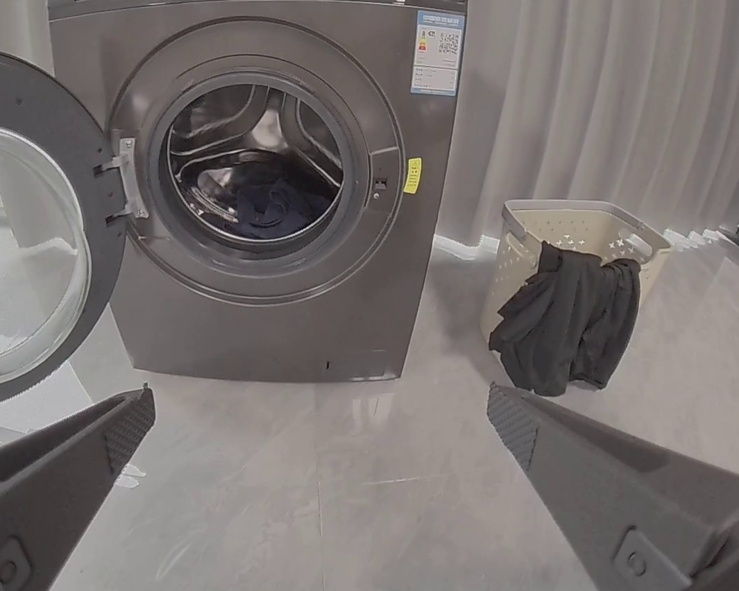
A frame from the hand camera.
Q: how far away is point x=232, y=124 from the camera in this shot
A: 65.9 cm
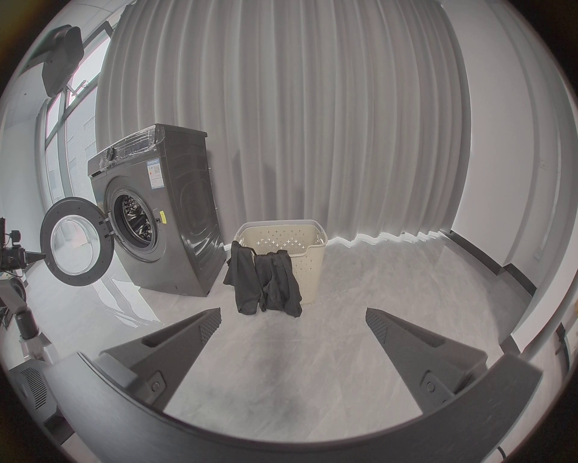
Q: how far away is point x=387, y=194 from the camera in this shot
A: 106.4 cm
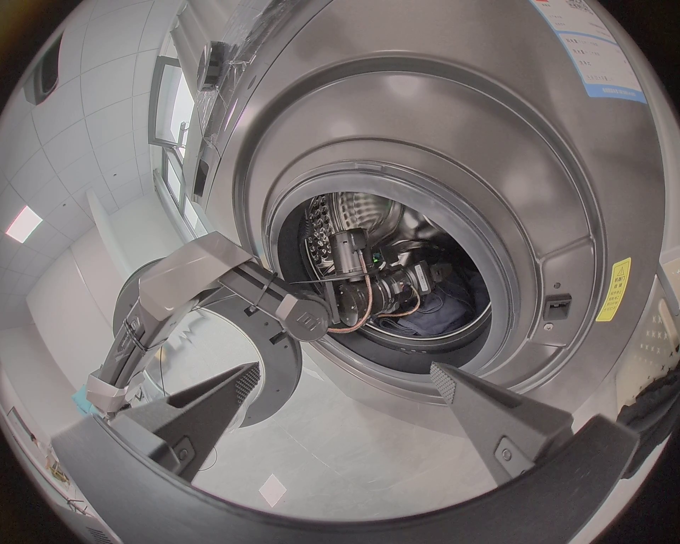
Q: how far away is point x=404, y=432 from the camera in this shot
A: 39.8 cm
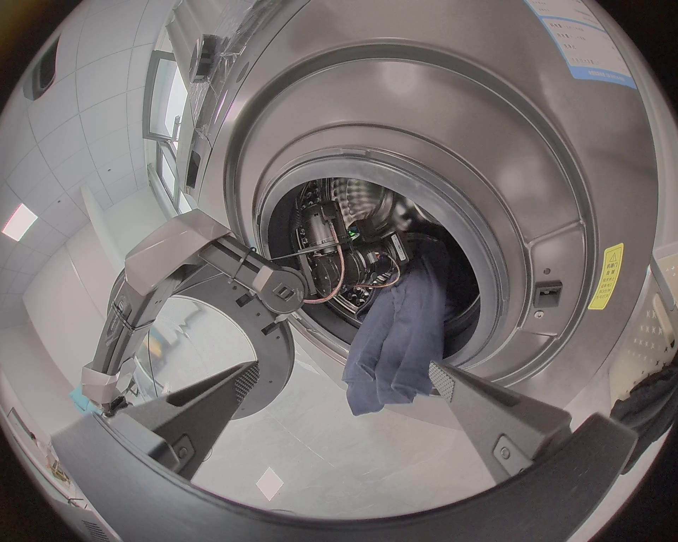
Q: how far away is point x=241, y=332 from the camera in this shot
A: 32.1 cm
